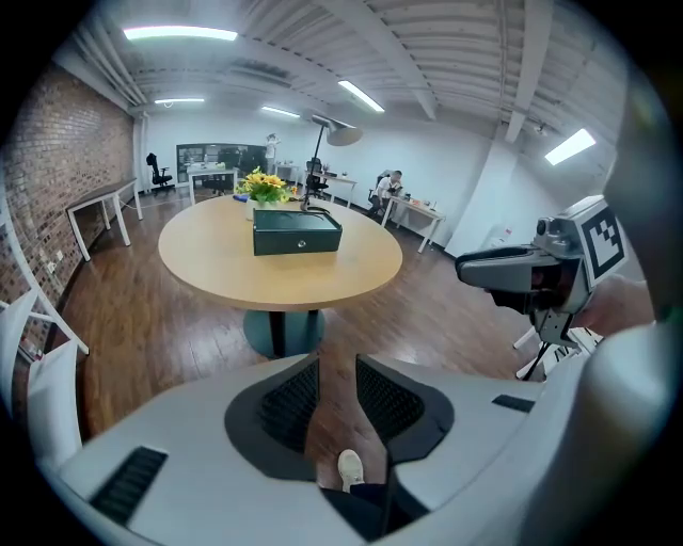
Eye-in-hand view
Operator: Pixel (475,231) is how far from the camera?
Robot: 300 cm
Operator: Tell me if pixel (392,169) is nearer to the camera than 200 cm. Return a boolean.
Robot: false
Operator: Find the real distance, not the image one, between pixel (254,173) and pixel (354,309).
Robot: 110 cm
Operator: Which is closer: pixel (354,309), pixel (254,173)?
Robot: pixel (254,173)
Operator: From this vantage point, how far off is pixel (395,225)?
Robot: 406 cm
